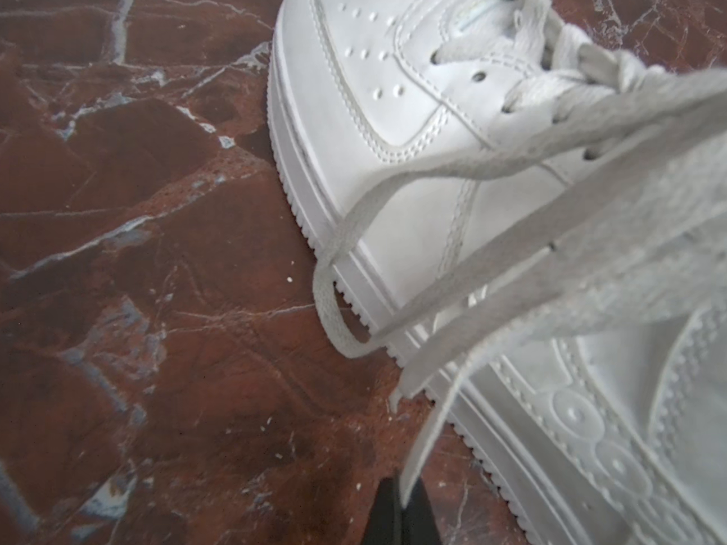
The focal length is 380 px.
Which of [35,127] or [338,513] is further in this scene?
[35,127]

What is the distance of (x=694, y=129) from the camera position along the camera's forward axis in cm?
5.4

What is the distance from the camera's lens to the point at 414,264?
10.5 cm

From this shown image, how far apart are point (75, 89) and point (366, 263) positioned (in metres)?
0.138

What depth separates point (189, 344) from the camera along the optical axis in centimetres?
13.1

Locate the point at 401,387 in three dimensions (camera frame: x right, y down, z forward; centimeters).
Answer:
(1.3, 3.6, 12.3)

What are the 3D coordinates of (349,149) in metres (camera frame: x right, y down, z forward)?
(-0.004, -0.036, 0.120)

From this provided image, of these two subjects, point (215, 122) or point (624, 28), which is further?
point (624, 28)

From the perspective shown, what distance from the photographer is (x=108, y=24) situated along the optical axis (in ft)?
0.584

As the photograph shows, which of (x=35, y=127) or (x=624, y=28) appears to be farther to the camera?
(x=624, y=28)

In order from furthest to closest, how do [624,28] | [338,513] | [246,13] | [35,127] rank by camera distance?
1. [624,28]
2. [246,13]
3. [35,127]
4. [338,513]

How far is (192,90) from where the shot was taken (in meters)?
0.170

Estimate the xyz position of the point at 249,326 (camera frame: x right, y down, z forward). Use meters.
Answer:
(-0.038, 0.018, 0.135)

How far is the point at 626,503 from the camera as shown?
0.068m

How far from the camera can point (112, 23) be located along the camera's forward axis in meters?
0.178

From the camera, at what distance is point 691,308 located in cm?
5.7

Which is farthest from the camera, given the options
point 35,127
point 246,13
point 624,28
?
point 624,28

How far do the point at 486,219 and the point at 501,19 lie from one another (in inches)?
2.22

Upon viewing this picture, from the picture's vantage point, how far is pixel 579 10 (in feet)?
0.780

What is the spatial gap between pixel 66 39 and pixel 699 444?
241 mm

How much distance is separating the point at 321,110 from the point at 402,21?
35mm

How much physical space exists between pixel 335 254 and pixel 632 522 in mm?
98

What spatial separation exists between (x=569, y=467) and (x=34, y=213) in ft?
0.586
